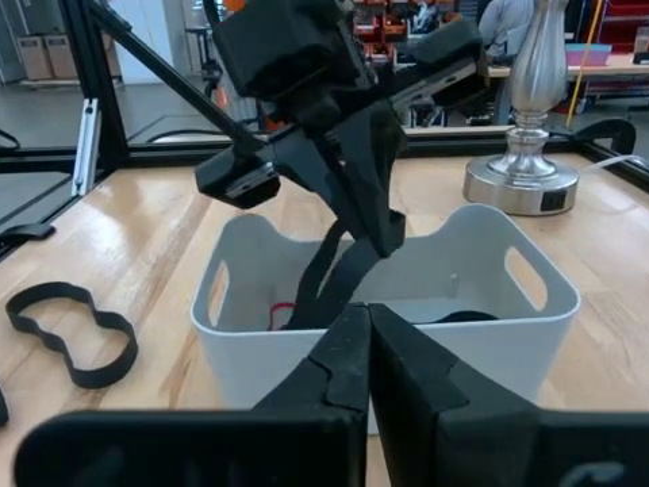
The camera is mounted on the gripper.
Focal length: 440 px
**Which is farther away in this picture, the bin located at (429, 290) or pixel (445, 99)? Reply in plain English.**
I'd go with the bin located at (429, 290).

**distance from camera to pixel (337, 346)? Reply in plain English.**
The depth is 8.0 cm.

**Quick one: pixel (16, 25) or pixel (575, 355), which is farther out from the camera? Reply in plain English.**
Farther: pixel (16, 25)

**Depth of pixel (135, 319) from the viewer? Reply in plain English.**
Roughly 32.5 cm from the viewpoint.

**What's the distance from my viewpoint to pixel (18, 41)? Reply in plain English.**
The depth is 405.5 cm.

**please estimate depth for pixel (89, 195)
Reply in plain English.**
It's 54.3 cm away.

